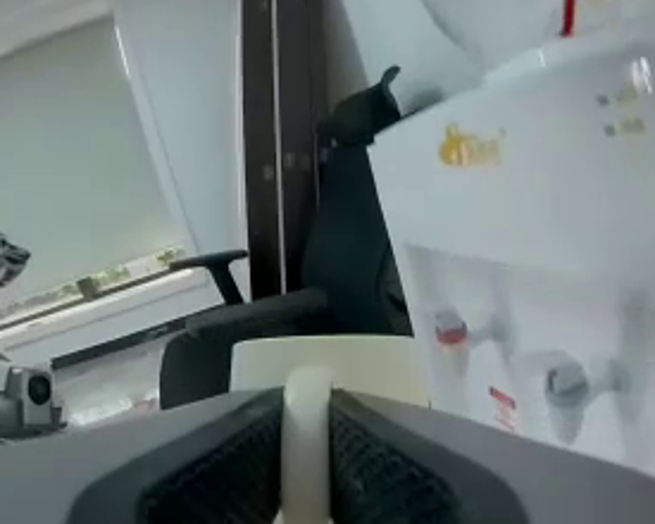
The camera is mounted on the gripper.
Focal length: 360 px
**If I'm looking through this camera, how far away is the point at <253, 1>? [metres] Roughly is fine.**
1.12m

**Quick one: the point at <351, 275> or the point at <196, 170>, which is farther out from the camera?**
The point at <196, 170>

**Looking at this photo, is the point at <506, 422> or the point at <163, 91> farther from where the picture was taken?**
The point at <163, 91>

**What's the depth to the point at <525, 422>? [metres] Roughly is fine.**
0.29m

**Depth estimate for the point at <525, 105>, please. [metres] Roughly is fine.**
0.15m

